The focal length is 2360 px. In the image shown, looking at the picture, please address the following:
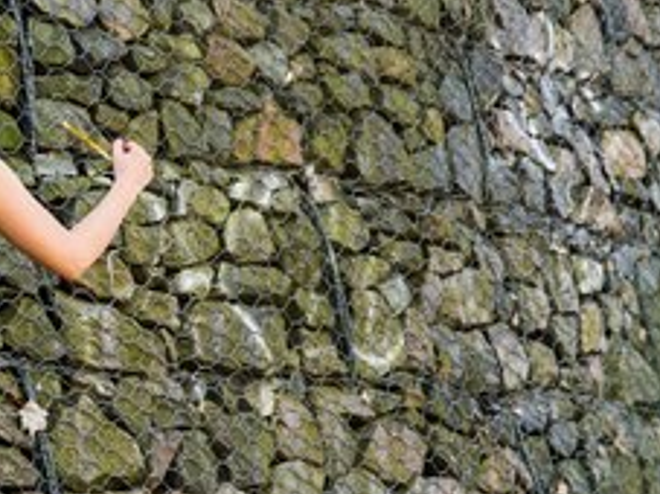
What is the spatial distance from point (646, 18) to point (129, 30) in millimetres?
3850

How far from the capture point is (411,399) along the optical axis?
8395 mm

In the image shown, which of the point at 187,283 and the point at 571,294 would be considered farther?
the point at 571,294

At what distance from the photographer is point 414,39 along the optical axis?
8952mm

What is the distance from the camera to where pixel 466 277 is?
8861 millimetres

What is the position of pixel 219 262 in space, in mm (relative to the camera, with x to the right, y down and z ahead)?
(-365, 53, 7788)

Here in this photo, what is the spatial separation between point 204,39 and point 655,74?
138 inches

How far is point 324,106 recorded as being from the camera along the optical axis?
8.37 meters

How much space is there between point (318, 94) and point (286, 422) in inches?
49.0

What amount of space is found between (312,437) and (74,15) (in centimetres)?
162

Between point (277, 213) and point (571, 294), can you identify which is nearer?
point (277, 213)

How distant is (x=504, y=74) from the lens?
31.0 feet

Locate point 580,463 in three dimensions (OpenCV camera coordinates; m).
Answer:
(0.99, 0.85, 9.30)

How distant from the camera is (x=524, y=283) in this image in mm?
9243

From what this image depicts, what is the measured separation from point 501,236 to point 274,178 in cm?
139

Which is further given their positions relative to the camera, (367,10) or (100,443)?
(367,10)

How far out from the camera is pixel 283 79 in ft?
27.0

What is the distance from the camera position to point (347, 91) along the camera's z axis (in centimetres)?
849

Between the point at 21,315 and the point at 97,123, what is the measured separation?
727 millimetres

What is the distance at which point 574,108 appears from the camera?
32.7ft

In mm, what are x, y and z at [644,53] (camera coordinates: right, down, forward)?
(1423, -875, 10790)
